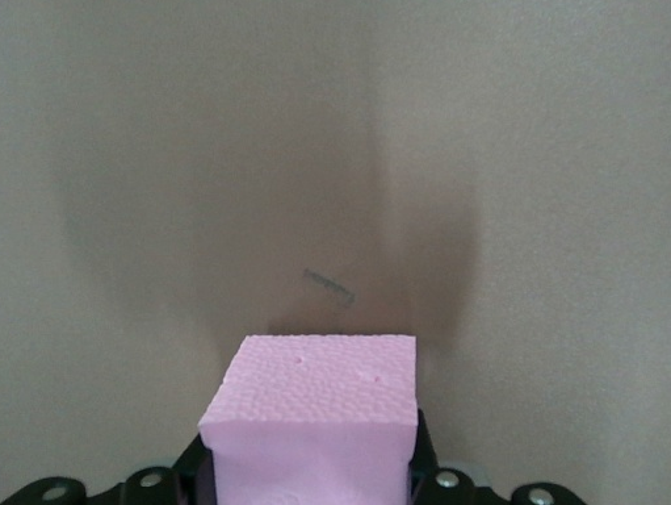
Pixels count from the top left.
- point (205, 312) distance from viewpoint: 19.0 centimeters
- distance from camera to point (105, 468): 20.9 centimeters
- Euclidean distance point (321, 309) to point (395, 240): 3.7 centimeters
- point (395, 240) observed depth: 17.4 centimeters
- point (8, 489) observed depth: 21.8 centimeters
